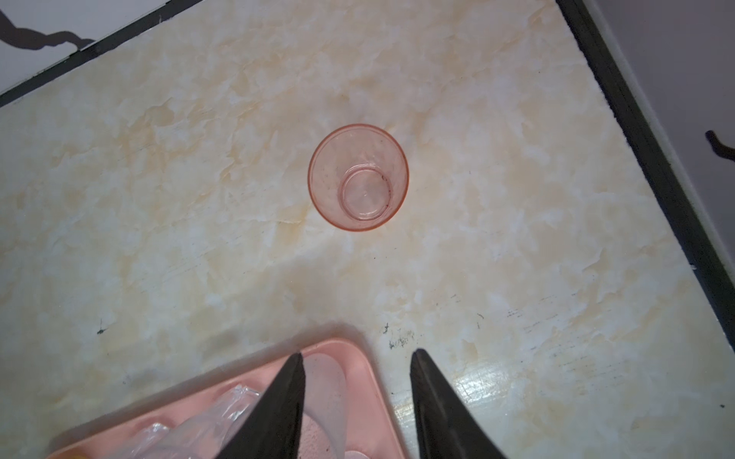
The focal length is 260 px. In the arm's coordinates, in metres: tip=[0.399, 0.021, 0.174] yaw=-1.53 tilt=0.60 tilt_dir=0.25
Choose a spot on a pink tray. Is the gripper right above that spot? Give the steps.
Pink tray: at (371, 434)
Where the gripper would land: (377, 293)
Offset right in the picture ≈ -0.006 m
Offset up in the picture ≈ -0.121 m
Picture right, in the arm's axes = (cos(yaw), sin(yaw)) = (cos(-1.53), sin(-1.53)) = (0.041, -0.999)
Picture up, in the arm's axes = (-sin(yaw), cos(yaw)) = (0.999, 0.041)
Move = offset right · picture right + offset up · picture up = -0.006 · (0.041, -0.999) + (-0.121) · (0.999, 0.041) = (-0.121, 0.001) m
Target = tip + move = (0.399, 0.021) + (-0.121, 0.001) = (0.278, 0.022) m
Length of the move = √((-0.121)² + 0.001²) = 0.121 m
Lined up (within 0.02 m)? 0.121 ≥ 0.02, so no
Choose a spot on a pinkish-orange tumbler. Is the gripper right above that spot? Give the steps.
Pinkish-orange tumbler: at (358, 166)
Where the gripper would land: (377, 293)
Offset right in the picture ≈ -0.017 m
Offset up in the picture ≈ 0.119 m
Picture right, in the arm's axes = (cos(yaw), sin(yaw)) = (cos(-1.53), sin(-1.53)) = (0.041, -0.999)
Picture up, in the arm's axes = (-sin(yaw), cos(yaw)) = (0.999, 0.041)
Move = offset right · picture right + offset up · picture up = -0.017 · (0.041, -0.999) + 0.119 · (0.999, 0.041) = (0.118, 0.022) m
Target = tip + move = (0.399, 0.021) + (0.118, 0.022) = (0.517, 0.043) m
Length of the move = √(0.118² + 0.022²) = 0.120 m
Lined up (within 0.02 m)? 0.120 ≥ 0.02, so no
